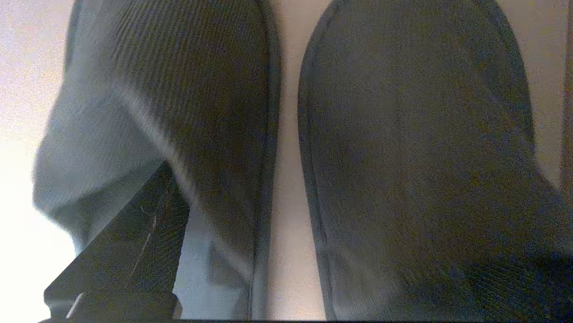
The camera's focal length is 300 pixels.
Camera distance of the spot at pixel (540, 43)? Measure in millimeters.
About 132 mm

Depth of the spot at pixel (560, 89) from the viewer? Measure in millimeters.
About 129 mm

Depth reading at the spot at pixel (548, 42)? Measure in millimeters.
About 132 mm

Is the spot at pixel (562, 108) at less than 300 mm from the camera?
Yes

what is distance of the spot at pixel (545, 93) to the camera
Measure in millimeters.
About 130 mm

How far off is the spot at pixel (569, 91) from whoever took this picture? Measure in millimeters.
About 129 mm

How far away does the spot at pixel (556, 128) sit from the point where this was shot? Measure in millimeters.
About 129 mm

